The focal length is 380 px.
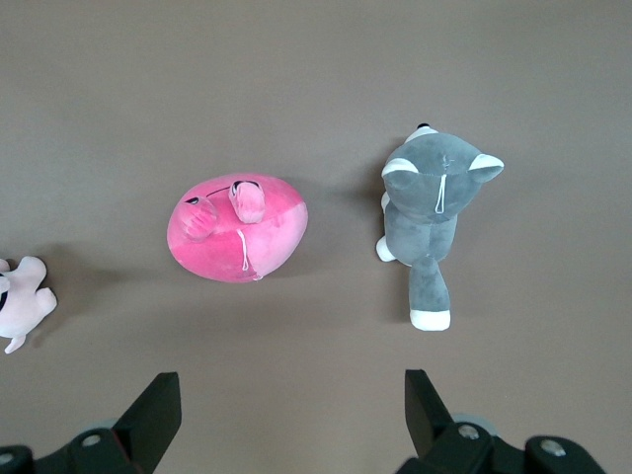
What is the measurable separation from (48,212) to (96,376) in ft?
0.91

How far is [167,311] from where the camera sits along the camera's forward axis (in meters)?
0.62

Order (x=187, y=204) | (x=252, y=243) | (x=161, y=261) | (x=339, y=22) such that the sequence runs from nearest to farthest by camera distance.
1. (x=187, y=204)
2. (x=252, y=243)
3. (x=339, y=22)
4. (x=161, y=261)

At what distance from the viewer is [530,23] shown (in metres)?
0.57

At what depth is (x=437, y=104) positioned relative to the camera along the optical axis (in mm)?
583

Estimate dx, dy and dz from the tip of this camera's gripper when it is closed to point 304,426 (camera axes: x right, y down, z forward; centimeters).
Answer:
(-1.2, 25.4, 47.2)

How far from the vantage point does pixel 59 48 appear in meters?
0.57

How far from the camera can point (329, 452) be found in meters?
0.64

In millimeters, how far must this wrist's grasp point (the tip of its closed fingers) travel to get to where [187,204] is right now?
308

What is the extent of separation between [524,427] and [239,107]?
0.70 metres

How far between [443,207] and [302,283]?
25.7 cm

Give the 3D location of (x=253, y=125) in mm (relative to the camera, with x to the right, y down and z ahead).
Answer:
(-100, -173, 586)

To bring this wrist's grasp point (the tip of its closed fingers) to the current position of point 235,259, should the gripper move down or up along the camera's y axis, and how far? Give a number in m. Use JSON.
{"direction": "up", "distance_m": 0.035}

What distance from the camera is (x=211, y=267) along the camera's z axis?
478mm

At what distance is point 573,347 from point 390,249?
0.36 metres

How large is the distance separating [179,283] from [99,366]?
0.645 feet

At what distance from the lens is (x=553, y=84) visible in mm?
580

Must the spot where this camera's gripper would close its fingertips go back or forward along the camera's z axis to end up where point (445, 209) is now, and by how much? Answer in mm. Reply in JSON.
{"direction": "forward", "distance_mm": 299}

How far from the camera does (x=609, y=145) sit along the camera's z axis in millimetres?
589

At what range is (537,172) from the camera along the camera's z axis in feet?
1.95

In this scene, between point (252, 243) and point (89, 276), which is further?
point (89, 276)

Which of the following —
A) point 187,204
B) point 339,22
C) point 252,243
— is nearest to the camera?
point 187,204

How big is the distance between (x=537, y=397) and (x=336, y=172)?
0.50m

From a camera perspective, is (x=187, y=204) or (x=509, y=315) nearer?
(x=187, y=204)

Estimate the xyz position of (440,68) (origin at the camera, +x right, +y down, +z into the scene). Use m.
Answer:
(0.186, -0.259, 0.578)

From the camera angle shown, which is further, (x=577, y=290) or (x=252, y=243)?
(x=577, y=290)

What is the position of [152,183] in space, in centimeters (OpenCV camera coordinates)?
(-25.9, -8.7, 59.5)
